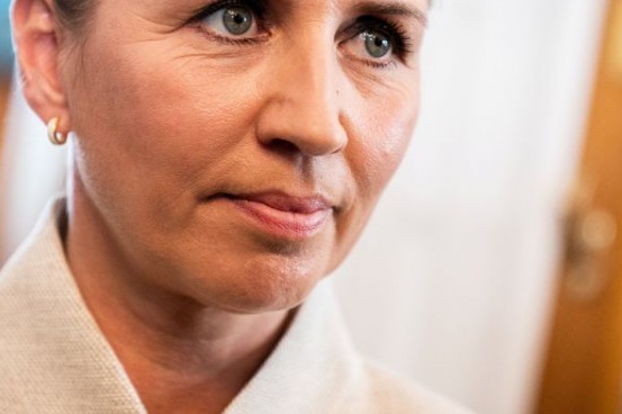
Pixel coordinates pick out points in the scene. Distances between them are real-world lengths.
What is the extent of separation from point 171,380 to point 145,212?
0.59 feet

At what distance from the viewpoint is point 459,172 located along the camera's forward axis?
2.51 meters

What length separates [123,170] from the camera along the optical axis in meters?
0.89

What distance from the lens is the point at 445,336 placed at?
8.36 feet

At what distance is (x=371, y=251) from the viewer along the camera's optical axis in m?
2.54

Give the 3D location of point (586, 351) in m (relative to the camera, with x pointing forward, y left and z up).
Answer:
(2.29, -0.59, -0.31)

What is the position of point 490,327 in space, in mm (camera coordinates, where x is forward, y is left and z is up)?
(2496, -418, -281)

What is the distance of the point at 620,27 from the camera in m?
2.26

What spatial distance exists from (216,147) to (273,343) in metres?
0.27

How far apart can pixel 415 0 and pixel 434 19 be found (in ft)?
5.19

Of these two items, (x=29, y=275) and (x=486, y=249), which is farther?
(x=486, y=249)

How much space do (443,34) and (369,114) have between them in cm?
164

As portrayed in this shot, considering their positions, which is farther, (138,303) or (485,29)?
(485,29)

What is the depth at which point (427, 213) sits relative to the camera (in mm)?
2544

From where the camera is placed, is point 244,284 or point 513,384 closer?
point 244,284

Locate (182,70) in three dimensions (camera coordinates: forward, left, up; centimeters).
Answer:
(86, 10, 11)

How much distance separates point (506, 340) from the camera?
246 cm

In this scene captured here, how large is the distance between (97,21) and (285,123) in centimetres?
21

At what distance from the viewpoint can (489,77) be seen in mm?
2477

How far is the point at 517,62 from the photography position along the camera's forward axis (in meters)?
2.46

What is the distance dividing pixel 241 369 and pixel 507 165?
1576 millimetres
